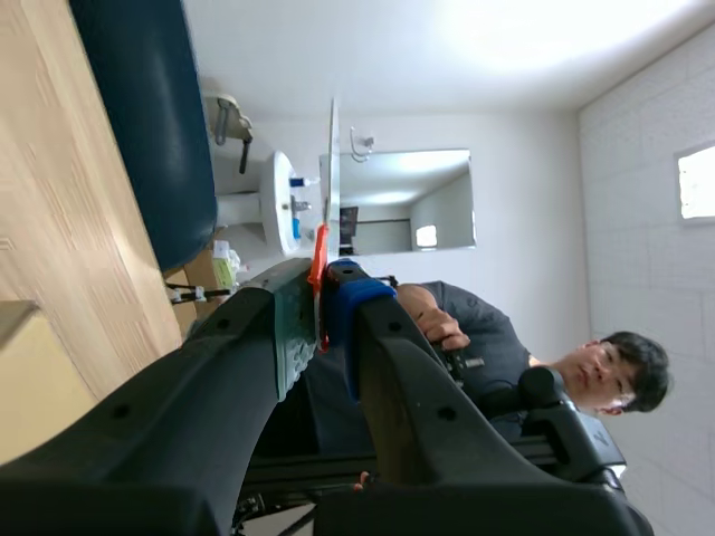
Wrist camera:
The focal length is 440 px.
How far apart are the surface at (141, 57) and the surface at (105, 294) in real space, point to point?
0.26m
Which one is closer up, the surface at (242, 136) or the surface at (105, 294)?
The surface at (105, 294)
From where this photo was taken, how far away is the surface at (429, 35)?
1.81m
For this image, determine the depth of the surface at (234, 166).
2.48m
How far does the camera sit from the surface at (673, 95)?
1.97m
